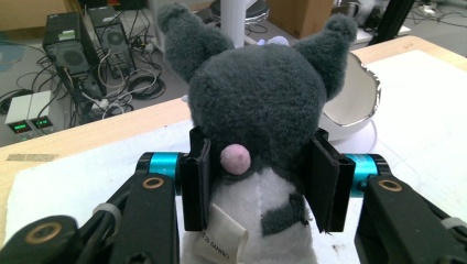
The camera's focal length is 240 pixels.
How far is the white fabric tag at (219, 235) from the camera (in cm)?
8.2
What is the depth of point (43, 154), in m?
0.336
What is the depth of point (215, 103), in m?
0.083
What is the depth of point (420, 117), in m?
0.388
